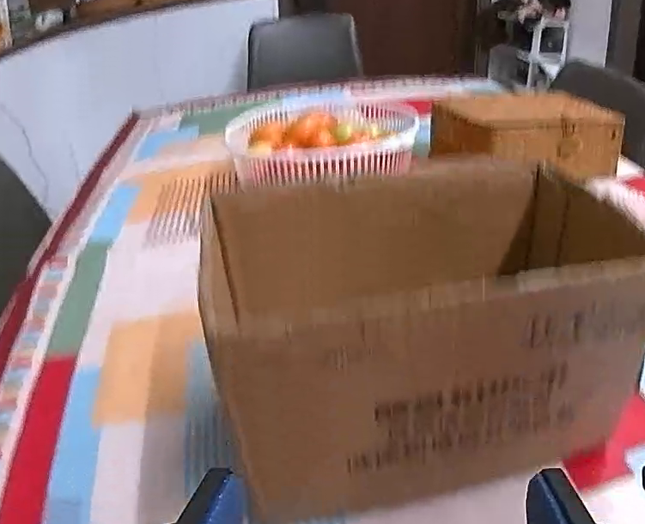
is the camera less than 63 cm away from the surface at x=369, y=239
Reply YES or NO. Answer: YES
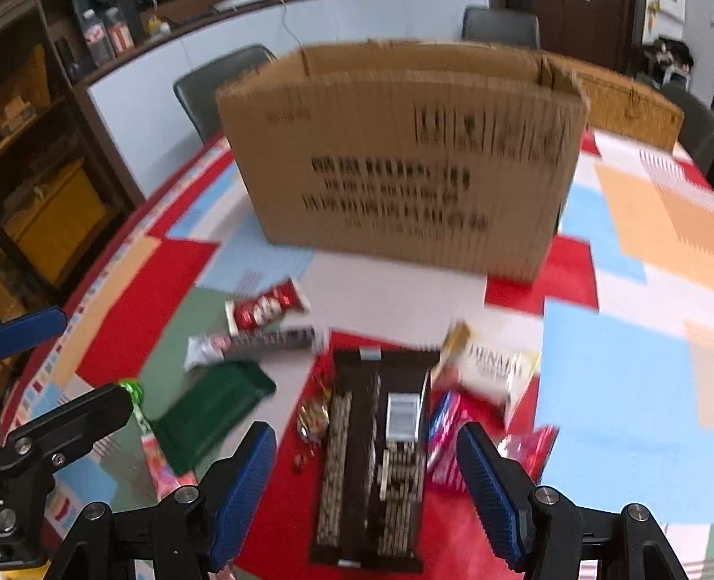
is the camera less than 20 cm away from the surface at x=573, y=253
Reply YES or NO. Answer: NO
